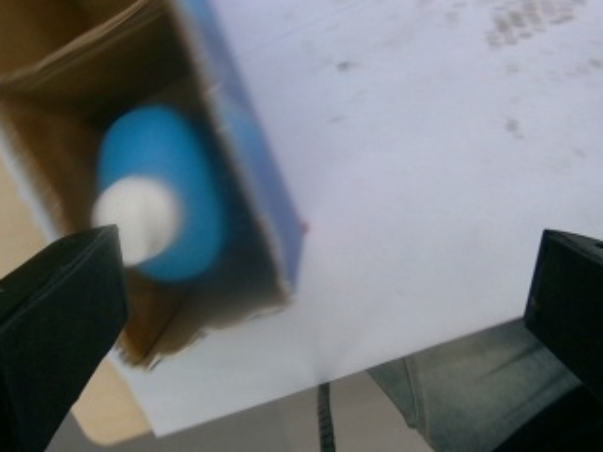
The distance between the lens and the spot at pixel (0, 142) is 35.6 cm.
How much farther the spot at pixel (244, 80) is than the spot at pixel (17, 113) from the camera: 13.9 cm.
The spot at pixel (500, 187) lies at roughly 34.2 cm from the camera.
The difference in camera distance, the spot at pixel (340, 413) minus the spot at pixel (46, 121), is 85.7 cm.
The range from the camera to the spot at pixel (176, 405) is 38.7 cm.
